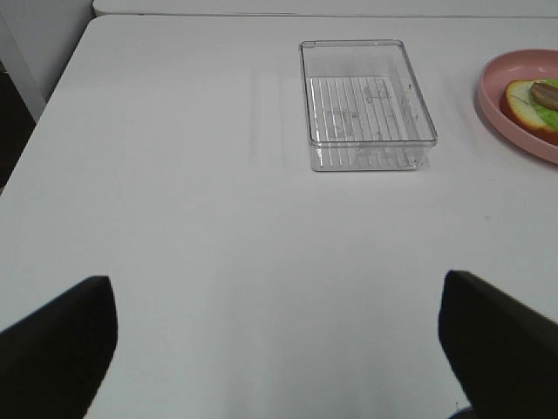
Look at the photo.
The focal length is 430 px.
As for the surface at column 261, row 241 and the surface at column 507, row 94, the farther away is the surface at column 507, row 94.
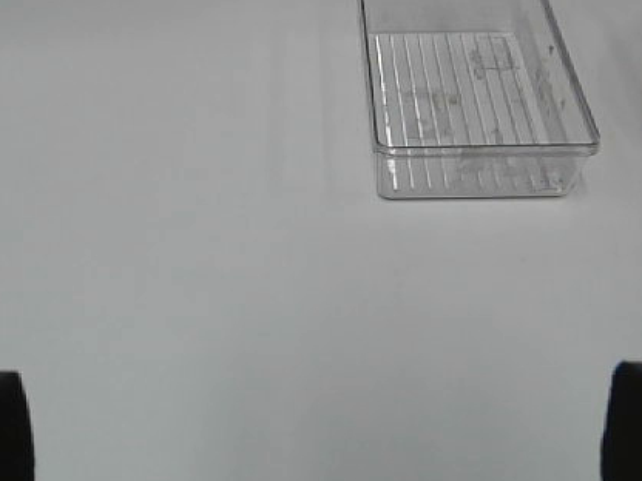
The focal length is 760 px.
As for the surface at column 559, row 139 and the surface at column 452, row 329, the farther away is the surface at column 559, row 139.
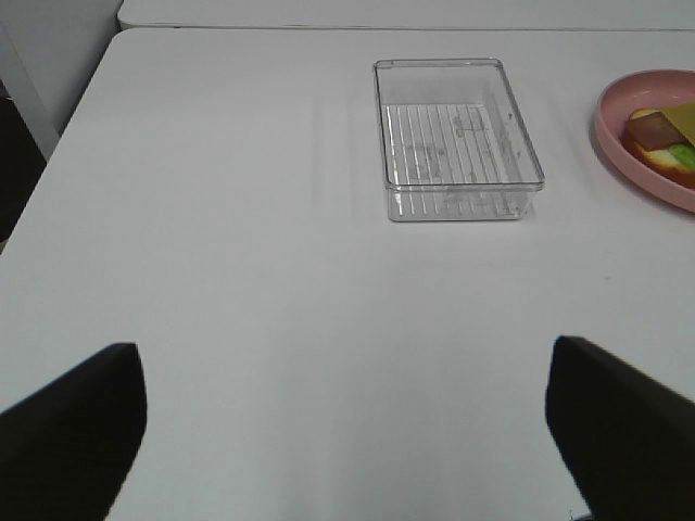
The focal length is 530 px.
As for the surface at column 317, row 304 and the surface at column 610, row 45, the farther away is the surface at column 610, row 45.
